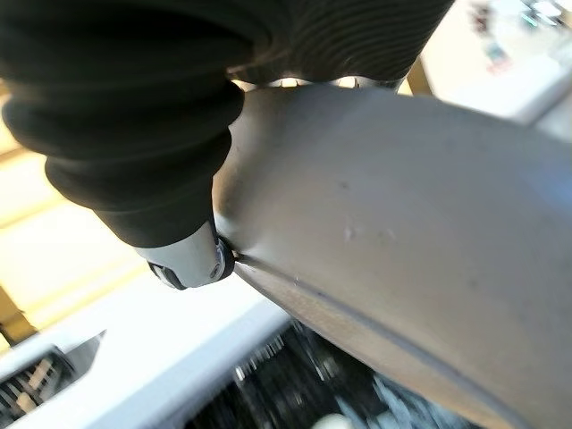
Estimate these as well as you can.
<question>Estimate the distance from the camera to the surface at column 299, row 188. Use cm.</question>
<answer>Around 10.9 cm</answer>
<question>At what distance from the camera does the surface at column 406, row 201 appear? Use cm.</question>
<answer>Around 9.0 cm</answer>
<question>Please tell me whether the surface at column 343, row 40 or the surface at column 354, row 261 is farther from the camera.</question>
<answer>The surface at column 354, row 261</answer>
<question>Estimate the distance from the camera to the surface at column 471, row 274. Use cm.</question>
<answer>Around 7.9 cm</answer>
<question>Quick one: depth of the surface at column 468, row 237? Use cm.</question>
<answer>Around 8.0 cm</answer>
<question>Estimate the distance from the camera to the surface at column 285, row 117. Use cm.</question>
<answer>Around 9.7 cm</answer>
